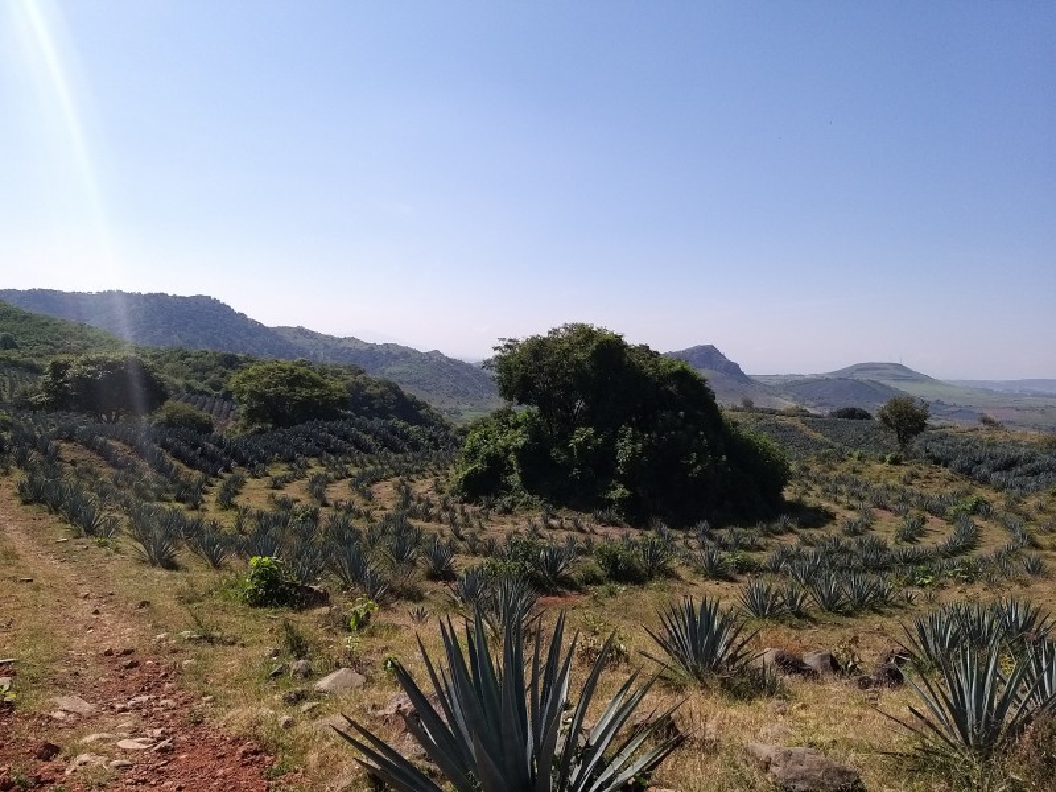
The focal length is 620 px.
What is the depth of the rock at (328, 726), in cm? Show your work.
Opposite edges: (315, 728), (341, 715)
Physical span ~ 22.7 cm
Apparent span = sqrt((341 - 315)**2 + (728 - 715)**2) = 29 px
Distance = focal length * physical span / apparent span = 620 * 22.7 / 29 = 485.3 cm
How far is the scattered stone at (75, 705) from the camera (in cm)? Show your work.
Opposite edges: (54, 698), (96, 711)
Physical span ~ 35.5 cm
Apparent span = sqrt((96 - 54)**2 + (711 - 698)**2) = 44 px
Distance = focal length * physical span / apparent span = 620 * 35.5 / 44 = 500.2 cm
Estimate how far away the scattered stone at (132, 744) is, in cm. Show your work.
Opposite edges: (116, 745), (153, 743)
Physical span ~ 26.4 cm
Apparent span = sqrt((153 - 116)**2 + (745 - 743)**2) = 37 px
Distance = focal length * physical span / apparent span = 620 * 26.4 / 37 = 442.4 cm
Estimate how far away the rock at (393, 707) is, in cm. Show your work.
Opposite edges: (374, 716), (405, 694)
Physical span ~ 29.1 cm
Apparent span = sqrt((405 - 374)**2 + (716 - 694)**2) = 38 px
Distance = focal length * physical span / apparent span = 620 * 29.1 / 38 = 474.8 cm
